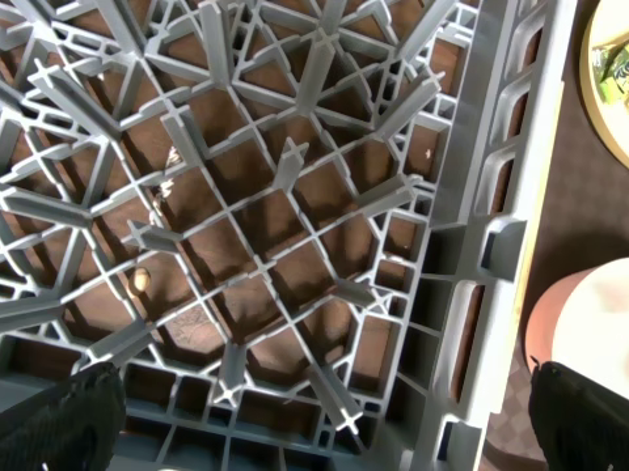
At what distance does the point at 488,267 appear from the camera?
20.8cm

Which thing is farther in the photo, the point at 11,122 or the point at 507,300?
the point at 11,122

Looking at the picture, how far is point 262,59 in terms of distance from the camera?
0.874ft

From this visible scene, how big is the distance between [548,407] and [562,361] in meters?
0.182

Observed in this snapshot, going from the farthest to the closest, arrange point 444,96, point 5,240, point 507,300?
point 444,96, point 5,240, point 507,300

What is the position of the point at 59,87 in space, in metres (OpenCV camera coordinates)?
(-0.110, -0.064, 0.184)

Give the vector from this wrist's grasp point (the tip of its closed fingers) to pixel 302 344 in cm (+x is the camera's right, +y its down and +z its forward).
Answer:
(-0.9, 3.3, 16.7)

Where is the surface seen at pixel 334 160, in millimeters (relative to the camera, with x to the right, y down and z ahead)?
(13, -47, 267)

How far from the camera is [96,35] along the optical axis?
10.15 inches

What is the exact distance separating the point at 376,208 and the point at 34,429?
0.194m

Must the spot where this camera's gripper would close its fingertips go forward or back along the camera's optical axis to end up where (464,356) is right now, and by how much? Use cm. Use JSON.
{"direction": "forward", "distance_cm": 11.8}

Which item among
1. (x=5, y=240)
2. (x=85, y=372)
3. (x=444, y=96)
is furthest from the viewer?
(x=444, y=96)

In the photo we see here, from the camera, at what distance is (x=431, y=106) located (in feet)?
0.920

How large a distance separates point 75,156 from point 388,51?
8.09 inches

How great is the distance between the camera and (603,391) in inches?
2.98

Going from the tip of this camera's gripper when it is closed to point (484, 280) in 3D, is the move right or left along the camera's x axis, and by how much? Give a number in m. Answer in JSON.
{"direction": "right", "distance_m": 0.079}

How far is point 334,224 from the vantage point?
26.6cm

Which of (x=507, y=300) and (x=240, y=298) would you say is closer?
(x=507, y=300)

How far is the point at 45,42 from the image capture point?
0.256 metres

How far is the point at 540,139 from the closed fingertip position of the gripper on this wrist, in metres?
0.163

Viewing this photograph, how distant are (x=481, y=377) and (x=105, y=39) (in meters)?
0.279

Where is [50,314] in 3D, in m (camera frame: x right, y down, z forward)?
(-0.140, 0.042, 0.227)

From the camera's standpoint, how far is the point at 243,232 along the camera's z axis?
0.265 m

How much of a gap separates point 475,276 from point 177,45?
0.224 meters

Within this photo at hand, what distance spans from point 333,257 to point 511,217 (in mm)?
115

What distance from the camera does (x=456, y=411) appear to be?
0.643 feet
